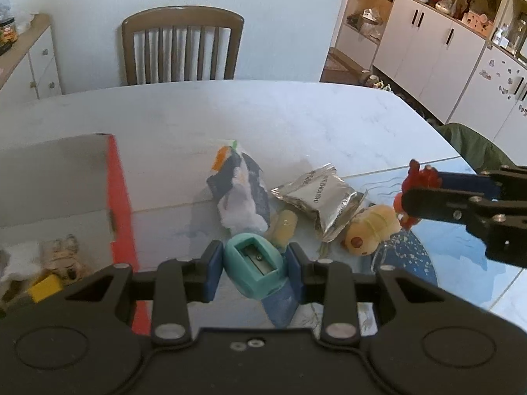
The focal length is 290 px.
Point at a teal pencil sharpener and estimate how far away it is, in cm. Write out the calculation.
Pixel: (253, 267)
Edges: (232, 280), (276, 248)
Size in pixels = √((276 - 232)² + (280 - 248)²) = 54 px
True size ≈ 2.5 cm
Distance = focal length · true size / size in pixels = 290 · 2.5 / 54 = 13.4 cm
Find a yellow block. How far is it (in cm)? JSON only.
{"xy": [44, 287], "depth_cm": 17.6}
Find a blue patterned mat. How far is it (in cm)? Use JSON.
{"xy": [419, 265], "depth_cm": 32.6}
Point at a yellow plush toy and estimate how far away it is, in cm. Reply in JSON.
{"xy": [370, 230], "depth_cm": 30.2}
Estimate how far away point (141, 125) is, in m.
0.417
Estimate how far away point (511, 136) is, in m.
1.252
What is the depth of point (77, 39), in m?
0.773
